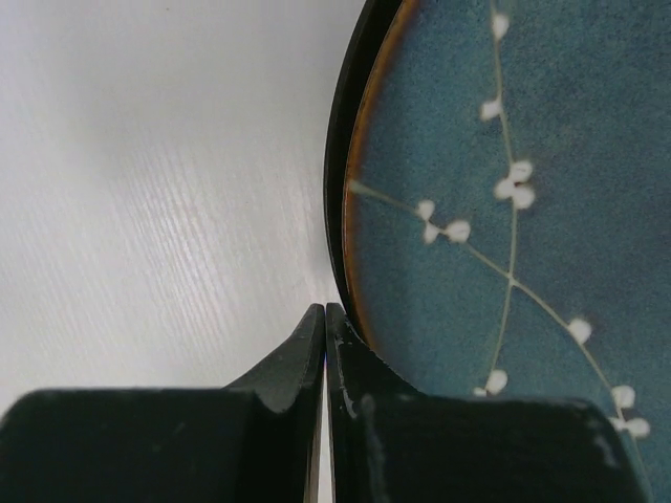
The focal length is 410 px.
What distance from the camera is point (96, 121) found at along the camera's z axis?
156 millimetres

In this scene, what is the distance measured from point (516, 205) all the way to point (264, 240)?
9.4 cm

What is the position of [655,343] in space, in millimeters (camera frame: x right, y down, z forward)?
(110, 30, 140)

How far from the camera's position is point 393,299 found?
139 millimetres

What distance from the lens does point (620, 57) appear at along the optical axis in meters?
0.112

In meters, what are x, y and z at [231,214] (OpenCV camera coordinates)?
(-0.042, -0.016, 0.164)

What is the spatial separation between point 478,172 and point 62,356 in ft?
0.700

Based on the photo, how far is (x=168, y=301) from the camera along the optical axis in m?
0.184

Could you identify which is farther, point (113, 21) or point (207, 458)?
point (113, 21)

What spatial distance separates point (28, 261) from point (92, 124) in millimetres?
76

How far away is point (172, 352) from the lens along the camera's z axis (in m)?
0.195

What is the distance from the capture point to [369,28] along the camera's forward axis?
0.114 metres

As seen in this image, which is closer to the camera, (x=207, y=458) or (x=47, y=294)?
(x=207, y=458)

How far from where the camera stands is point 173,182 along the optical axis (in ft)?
0.530

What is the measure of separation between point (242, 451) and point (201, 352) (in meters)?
0.174

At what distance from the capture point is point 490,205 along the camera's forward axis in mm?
130

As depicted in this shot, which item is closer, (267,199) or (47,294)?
(267,199)
